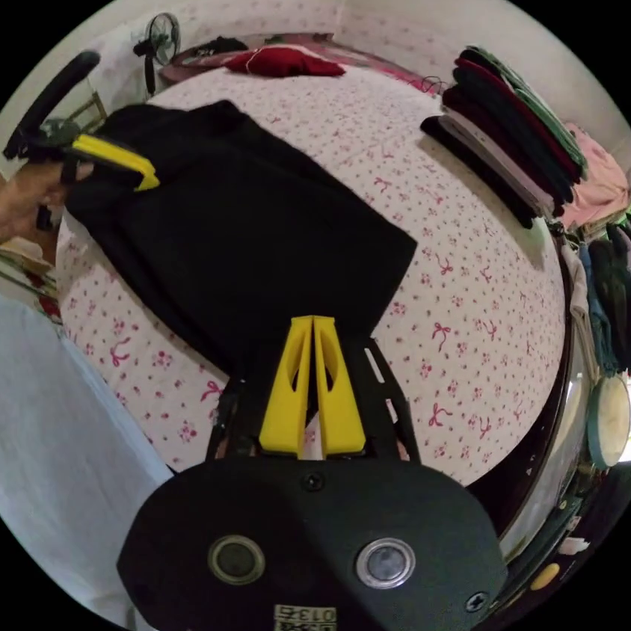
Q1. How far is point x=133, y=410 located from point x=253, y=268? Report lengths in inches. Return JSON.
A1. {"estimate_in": 8.0}

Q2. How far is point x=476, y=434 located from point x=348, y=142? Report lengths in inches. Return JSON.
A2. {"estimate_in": 20.1}

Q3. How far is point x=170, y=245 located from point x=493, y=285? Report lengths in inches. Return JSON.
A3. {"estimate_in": 18.2}

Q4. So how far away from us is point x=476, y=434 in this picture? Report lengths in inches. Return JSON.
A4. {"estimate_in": 8.2}

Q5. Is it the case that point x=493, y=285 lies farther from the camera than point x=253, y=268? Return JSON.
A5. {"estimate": true}

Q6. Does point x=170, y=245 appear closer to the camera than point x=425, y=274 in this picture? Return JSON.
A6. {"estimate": true}

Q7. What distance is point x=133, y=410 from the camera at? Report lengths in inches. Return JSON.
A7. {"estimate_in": 6.2}

